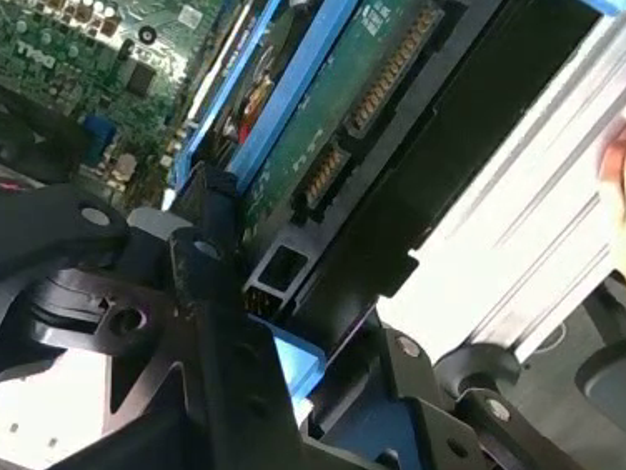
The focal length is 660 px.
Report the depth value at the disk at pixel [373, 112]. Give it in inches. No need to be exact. 4 in
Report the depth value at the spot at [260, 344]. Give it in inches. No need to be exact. 4 in
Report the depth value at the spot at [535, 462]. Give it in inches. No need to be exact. 4 in
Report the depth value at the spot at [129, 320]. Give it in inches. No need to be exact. 4 in
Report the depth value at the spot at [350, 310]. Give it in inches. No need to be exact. 5 in
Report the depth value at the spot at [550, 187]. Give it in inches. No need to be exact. 21 in
